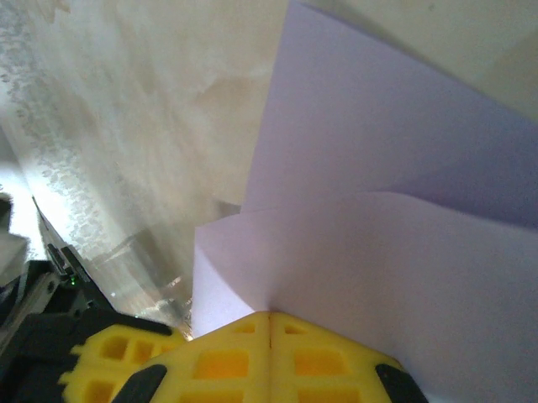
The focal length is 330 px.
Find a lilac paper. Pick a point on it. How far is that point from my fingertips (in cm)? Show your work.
Where the fingertips would meet: at (271, 329), depth ≈ 9.3 cm
Lilac paper: at (361, 117), depth ≈ 4.9 cm
Forward = object depth - fingertip depth = 4.9 - 9.3 = -4.4 cm
Right of the fingertips ≈ 1.3 cm
Down from the fingertips ≈ -4.8 cm
Distance = sqrt(forward^2 + right^2 + down^2) = sqrt((-4.4)^2 + 1.3^2 + (-4.8)^2) = 6.6 cm
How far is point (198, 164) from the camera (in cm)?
9.2
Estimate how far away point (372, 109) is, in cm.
4.7
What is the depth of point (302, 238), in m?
0.071
